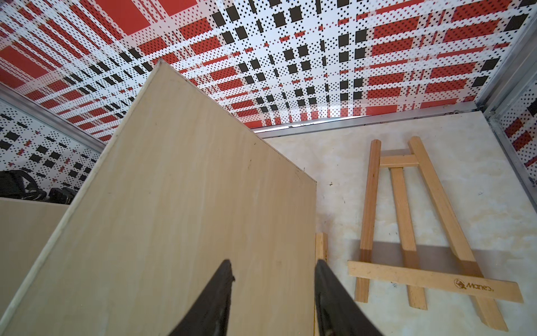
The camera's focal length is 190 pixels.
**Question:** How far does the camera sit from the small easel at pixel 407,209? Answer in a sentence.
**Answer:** Measured from the camera, the small easel at pixel 407,209 is 13.0 in away.

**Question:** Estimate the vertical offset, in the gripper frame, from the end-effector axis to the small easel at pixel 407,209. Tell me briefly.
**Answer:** Shift 4.9 in down.

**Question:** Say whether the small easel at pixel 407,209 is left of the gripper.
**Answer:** no

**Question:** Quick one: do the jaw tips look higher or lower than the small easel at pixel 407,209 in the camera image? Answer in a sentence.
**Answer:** In the camera image, the jaw tips appear lower than the small easel at pixel 407,209.

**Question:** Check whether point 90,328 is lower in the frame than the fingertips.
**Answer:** Yes.

